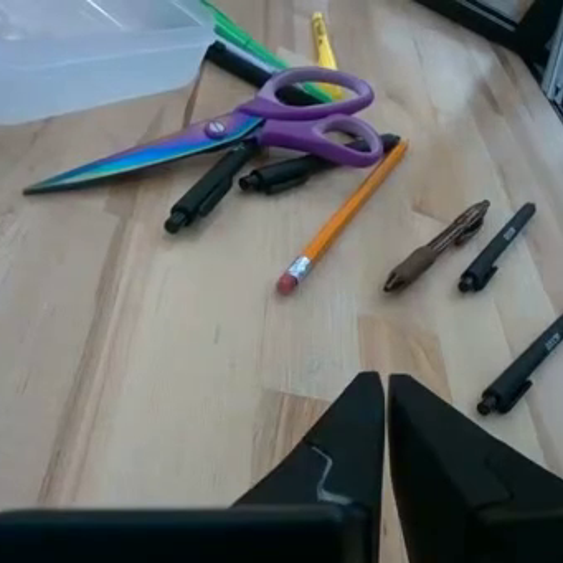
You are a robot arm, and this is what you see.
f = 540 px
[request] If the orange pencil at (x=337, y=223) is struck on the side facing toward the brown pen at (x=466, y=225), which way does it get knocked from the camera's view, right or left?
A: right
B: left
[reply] B
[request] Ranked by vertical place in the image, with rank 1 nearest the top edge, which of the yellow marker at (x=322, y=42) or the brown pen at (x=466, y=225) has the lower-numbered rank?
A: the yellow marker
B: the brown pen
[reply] A
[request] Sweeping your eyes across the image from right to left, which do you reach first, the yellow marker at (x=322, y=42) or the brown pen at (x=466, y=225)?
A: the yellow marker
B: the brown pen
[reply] B
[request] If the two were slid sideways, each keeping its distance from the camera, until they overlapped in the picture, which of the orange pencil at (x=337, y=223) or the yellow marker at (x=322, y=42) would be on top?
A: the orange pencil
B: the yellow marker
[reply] A
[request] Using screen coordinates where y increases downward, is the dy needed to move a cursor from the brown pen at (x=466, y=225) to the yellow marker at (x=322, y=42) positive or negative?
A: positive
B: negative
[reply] B
